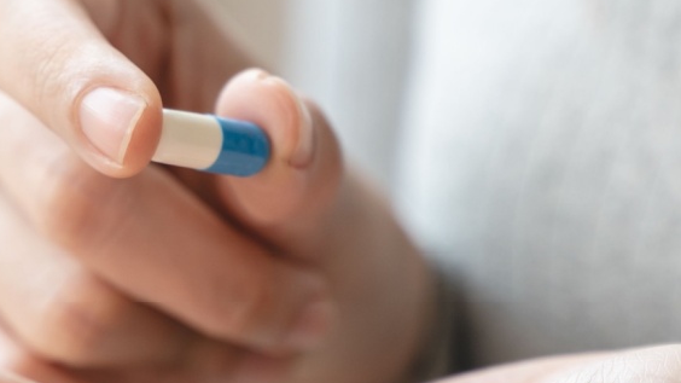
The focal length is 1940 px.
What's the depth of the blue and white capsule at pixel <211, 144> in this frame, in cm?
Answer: 25.3
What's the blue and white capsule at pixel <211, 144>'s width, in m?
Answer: 0.007
